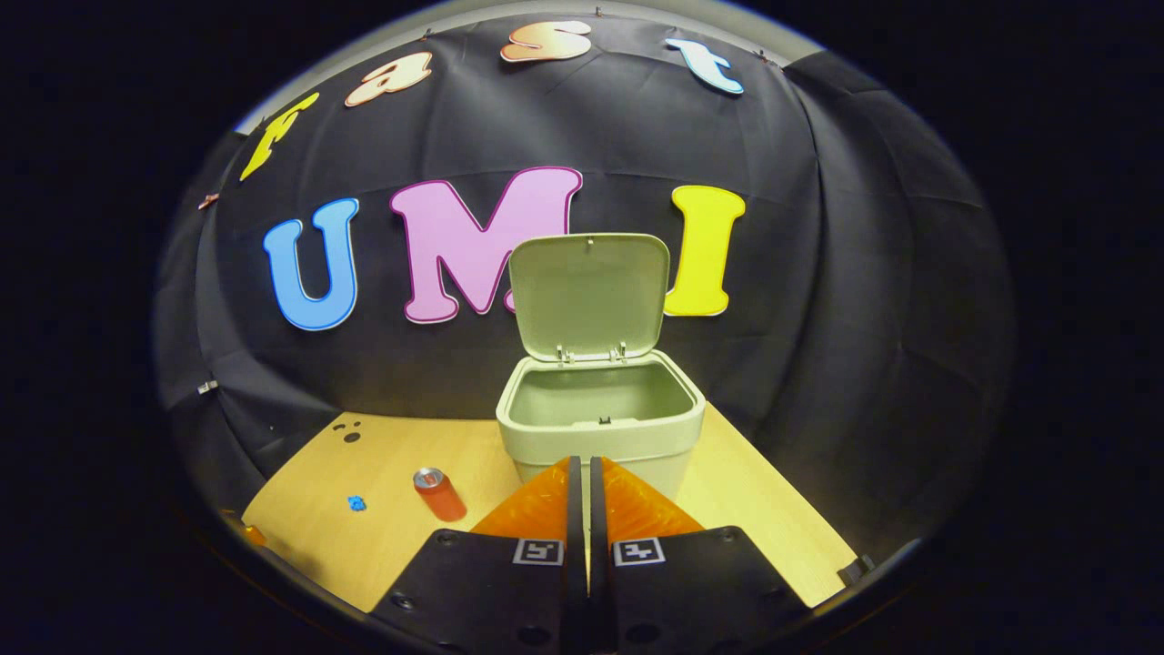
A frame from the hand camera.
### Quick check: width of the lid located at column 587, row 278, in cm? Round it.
I'd estimate 19cm.

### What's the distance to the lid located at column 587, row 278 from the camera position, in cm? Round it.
The camera is 35cm from the lid located at column 587, row 278.

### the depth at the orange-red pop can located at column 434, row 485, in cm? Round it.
About 34cm from the camera.

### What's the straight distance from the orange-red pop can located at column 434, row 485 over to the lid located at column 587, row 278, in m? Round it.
~0.40m

